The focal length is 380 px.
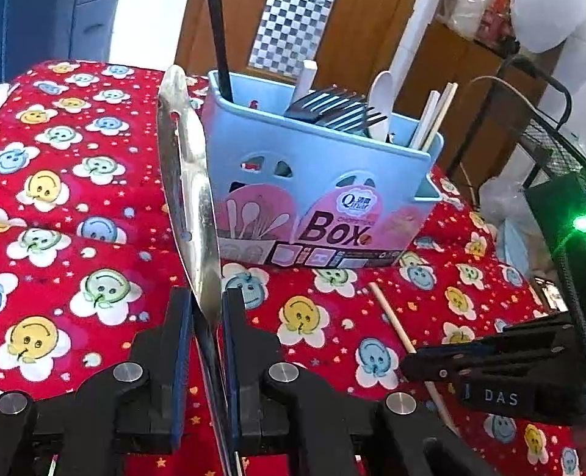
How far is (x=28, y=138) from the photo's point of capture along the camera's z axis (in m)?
0.251

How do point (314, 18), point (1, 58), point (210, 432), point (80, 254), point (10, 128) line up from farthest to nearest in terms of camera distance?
point (314, 18), point (1, 58), point (10, 128), point (80, 254), point (210, 432)

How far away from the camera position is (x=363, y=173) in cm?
23.2

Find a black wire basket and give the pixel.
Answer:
(554, 144)

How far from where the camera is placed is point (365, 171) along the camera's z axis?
231 millimetres

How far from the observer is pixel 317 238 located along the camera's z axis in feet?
0.854

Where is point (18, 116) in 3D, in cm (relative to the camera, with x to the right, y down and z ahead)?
(-25.0, -11.1, 26.6)

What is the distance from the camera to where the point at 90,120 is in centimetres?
31.2

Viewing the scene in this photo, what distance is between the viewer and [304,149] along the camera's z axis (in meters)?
0.209

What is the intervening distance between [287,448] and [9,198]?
25.6 centimetres

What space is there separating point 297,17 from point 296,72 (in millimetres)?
238

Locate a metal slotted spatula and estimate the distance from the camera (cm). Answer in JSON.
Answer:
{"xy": [188, 174], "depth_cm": 13.4}

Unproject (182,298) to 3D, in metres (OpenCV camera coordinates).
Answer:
(-0.033, 0.019, 0.112)

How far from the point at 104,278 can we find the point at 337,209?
0.152 meters

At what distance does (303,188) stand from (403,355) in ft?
0.438

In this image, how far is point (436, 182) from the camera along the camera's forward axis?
49.3 centimetres

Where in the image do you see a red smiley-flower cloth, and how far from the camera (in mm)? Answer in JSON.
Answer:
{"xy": [47, 272], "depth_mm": 185}

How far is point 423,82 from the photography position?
121.1 centimetres

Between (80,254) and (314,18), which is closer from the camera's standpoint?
(80,254)

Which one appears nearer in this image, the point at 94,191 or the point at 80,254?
the point at 80,254
